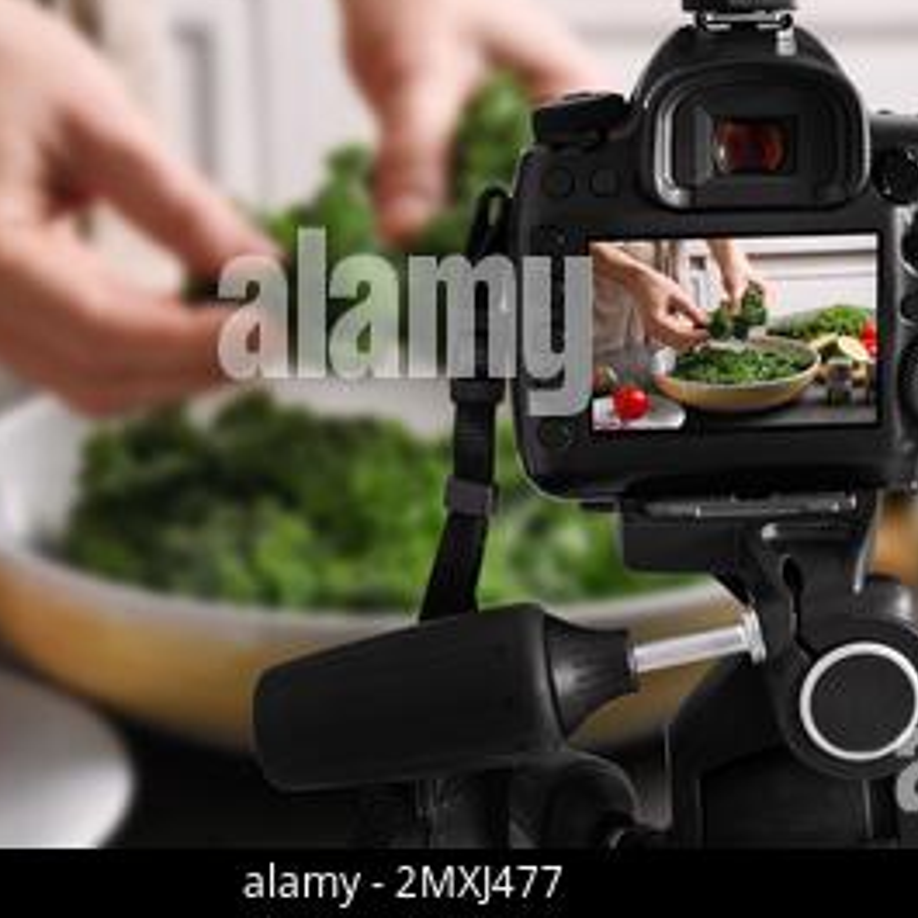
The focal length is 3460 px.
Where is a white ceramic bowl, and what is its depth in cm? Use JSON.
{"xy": [181, 632], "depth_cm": 124.9}
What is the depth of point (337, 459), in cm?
141.1
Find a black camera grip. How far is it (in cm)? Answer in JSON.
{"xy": [438, 698], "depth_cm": 73.1}
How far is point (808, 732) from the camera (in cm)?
73.3
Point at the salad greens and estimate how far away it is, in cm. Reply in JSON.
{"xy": [310, 517], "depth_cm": 139.8}
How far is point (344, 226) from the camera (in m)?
1.39
